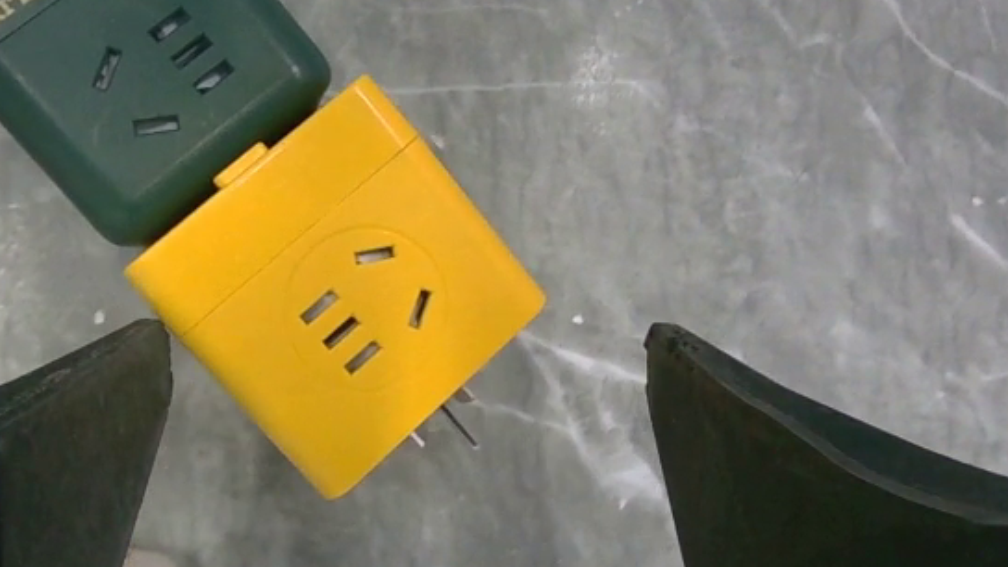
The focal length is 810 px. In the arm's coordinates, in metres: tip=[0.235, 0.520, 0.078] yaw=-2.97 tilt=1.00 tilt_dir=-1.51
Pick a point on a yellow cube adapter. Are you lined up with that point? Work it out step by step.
Yellow cube adapter: at (341, 288)
Where the gripper would land if lowered vertically: (401, 343)
Gap right in the picture ≈ -0.011 m
Gap up in the picture ≈ 0.010 m
Picture right, in the arm's axes = (cos(yaw), sin(yaw)) = (cos(-2.97), sin(-2.97)) = (-0.985, -0.171)
Picture up, in the arm's axes = (-sin(yaw), cos(yaw)) = (0.171, -0.985)
Move = gap right · picture right + gap up · picture up = -0.011 · (-0.985, -0.171) + 0.010 · (0.171, -0.985) = (0.013, -0.008) m
Target = tip + move = (0.235, 0.520) + (0.013, -0.008) = (0.248, 0.512) m
Distance to move = √(0.013² + (-0.008)²) = 0.015 m
Lined up (within 0.02 m)? 0.015 < 0.02, so yes
